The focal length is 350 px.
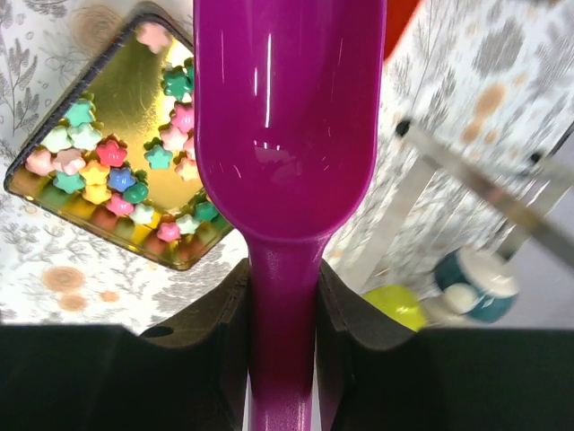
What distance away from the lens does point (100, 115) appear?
0.942 ft

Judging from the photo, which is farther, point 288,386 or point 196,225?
point 196,225

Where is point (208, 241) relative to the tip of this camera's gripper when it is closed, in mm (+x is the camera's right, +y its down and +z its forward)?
(-79, 4, 210)

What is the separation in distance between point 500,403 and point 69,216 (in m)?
0.323

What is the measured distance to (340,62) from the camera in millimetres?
98

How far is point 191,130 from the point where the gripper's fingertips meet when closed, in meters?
0.204

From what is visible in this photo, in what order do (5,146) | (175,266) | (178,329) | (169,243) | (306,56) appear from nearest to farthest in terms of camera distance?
(178,329)
(306,56)
(5,146)
(175,266)
(169,243)

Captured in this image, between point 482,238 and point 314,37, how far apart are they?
62.0 cm

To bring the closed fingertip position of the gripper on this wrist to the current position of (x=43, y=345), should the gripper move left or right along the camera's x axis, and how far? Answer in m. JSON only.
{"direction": "left", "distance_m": 0.022}

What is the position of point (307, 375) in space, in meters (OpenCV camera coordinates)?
(0.007, 0.052, 0.116)

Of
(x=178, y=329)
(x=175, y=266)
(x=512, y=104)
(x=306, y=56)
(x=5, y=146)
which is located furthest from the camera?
(x=512, y=104)

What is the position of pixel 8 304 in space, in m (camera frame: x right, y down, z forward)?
(-0.303, 0.093, 0.379)

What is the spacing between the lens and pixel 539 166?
1.694 ft

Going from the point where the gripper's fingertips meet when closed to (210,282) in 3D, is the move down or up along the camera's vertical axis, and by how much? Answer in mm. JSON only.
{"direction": "down", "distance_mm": 62}

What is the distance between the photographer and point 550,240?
0.865 feet

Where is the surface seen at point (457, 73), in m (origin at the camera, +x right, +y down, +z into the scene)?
(0.185, -0.159, 0.380)

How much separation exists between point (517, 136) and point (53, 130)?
53.8cm

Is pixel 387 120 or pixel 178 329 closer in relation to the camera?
pixel 178 329

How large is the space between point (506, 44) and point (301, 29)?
0.392m

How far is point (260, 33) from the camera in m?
0.093

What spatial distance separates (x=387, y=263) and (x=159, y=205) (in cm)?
36.5

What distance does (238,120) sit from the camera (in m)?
0.099

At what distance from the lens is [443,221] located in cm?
54.1

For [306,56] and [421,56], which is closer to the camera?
[306,56]

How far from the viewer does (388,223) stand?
1.319 ft

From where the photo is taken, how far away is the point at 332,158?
10.5 cm

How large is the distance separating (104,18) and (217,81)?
0.221 metres
